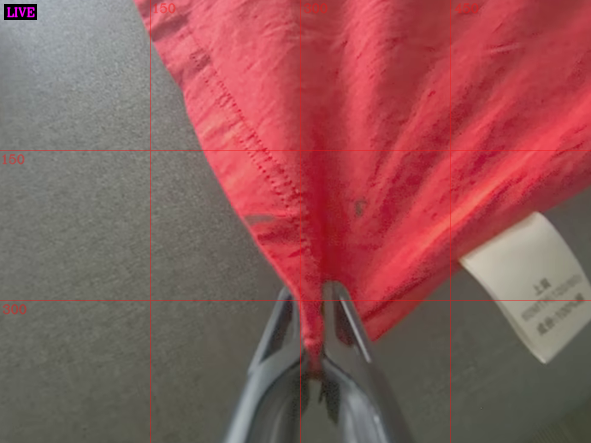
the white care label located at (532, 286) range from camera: 0.102 m
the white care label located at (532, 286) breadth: 0.031 m
